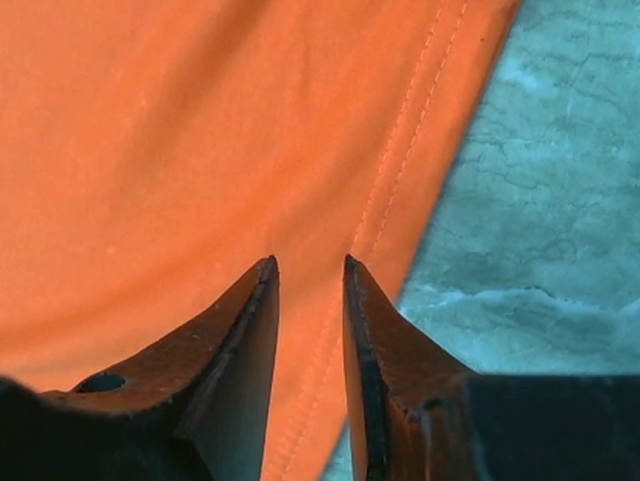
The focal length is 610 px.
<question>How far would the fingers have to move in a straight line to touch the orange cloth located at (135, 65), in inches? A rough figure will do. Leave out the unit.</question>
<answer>4</answer>
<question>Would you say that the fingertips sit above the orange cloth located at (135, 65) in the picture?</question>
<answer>no</answer>
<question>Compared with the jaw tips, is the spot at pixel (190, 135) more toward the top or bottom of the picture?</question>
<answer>top</answer>
